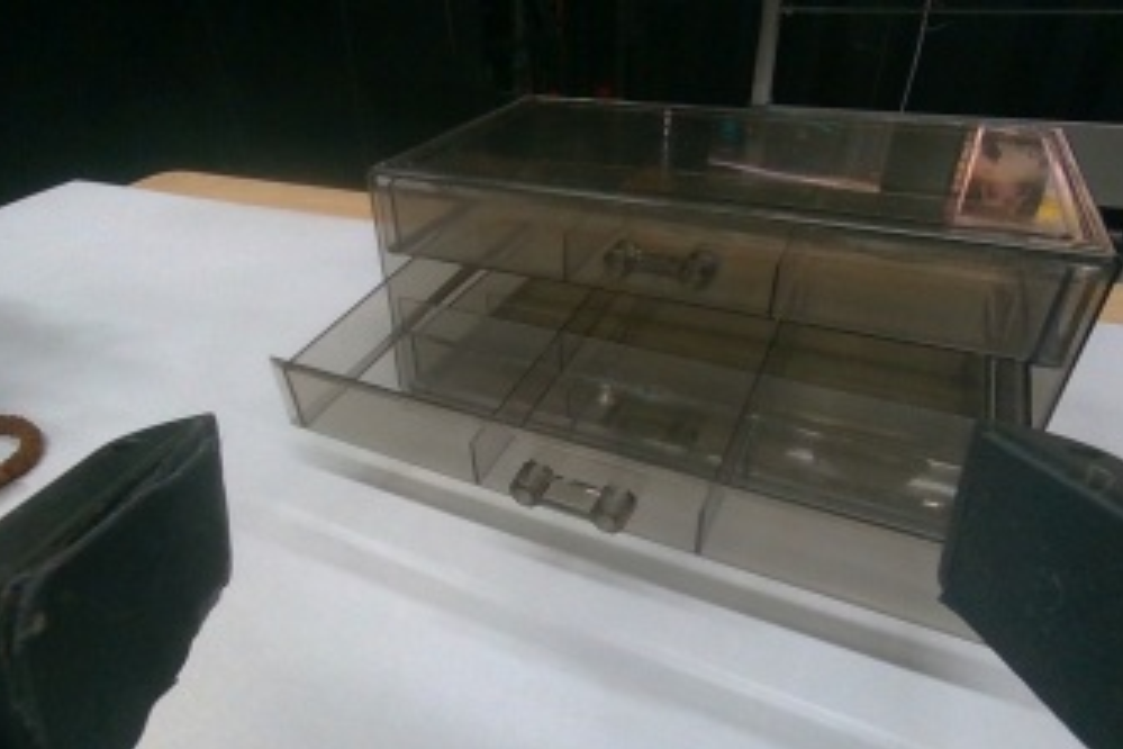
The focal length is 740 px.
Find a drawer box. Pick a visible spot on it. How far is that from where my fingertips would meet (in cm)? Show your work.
Where the fingertips would meet: pixel (566, 446), depth ≈ 11.2 cm
Drawer box: pixel (740, 217), depth ≈ 22.3 cm
Ahead = object depth - fingertip depth = 22.3 - 11.2 = 11.1 cm
Right of the fingertips ≈ 6.2 cm
Down from the fingertips ≈ -6.3 cm
Straight-line distance = sqrt(ahead^2 + right^2 + down^2) = sqrt(11.1^2 + 6.2^2 + (-6.3)^2) = 14.2 cm
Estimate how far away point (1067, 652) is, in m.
0.072
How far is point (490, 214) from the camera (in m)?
0.262
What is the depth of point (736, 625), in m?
0.223
